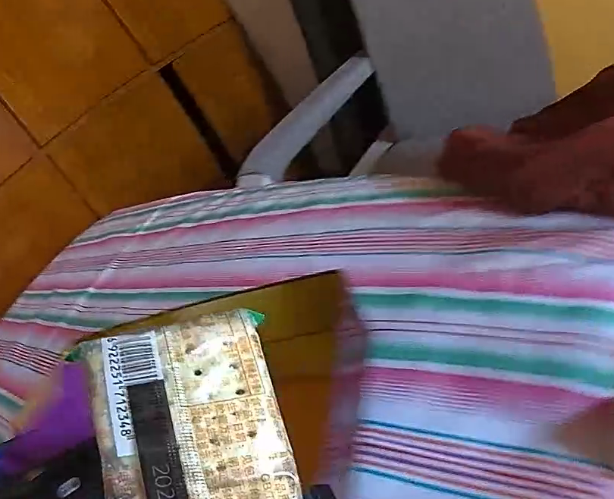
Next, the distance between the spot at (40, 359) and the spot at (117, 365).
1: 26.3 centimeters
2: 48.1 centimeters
2

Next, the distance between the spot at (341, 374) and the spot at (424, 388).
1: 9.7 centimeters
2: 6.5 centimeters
2

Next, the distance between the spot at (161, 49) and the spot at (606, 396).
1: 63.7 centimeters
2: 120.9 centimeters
2

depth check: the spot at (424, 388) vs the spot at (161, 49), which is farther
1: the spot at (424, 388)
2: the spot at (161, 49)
2

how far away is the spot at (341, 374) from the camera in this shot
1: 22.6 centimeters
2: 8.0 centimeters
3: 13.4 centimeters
1

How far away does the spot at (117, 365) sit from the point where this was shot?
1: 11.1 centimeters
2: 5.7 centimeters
1

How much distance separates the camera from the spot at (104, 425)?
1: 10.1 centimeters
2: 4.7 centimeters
1

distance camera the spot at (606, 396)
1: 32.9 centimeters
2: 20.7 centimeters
2

